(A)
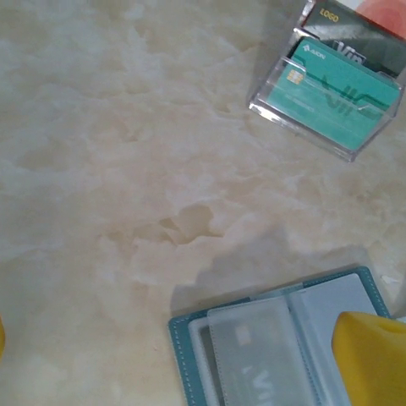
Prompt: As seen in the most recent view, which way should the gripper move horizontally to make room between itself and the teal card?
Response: left

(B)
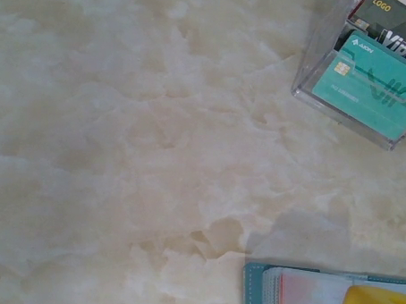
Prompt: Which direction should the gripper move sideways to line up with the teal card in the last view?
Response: right

